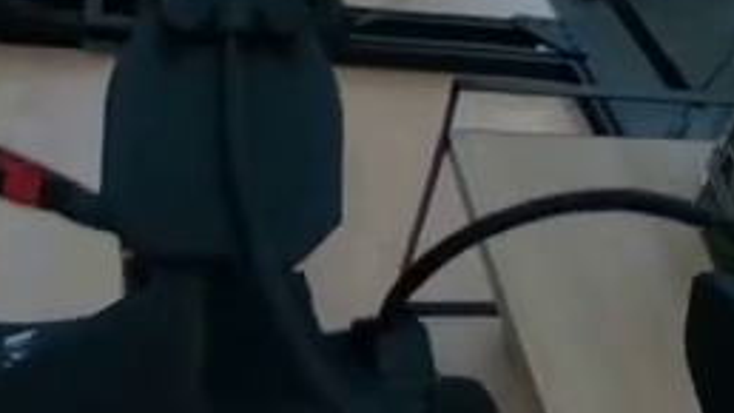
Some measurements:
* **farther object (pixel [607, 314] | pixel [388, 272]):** pixel [388, 272]
